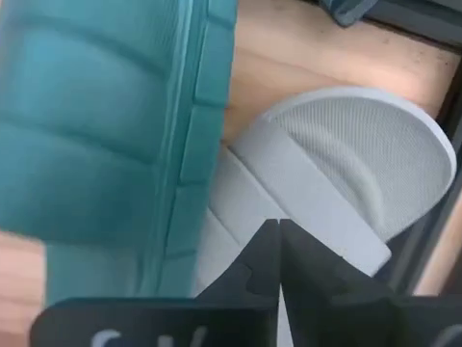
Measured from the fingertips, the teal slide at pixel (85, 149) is 66 millimetres away.
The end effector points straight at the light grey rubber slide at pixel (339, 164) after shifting 36 millimetres to the right and 2 millimetres up.
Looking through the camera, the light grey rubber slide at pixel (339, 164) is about 168 millimetres away.
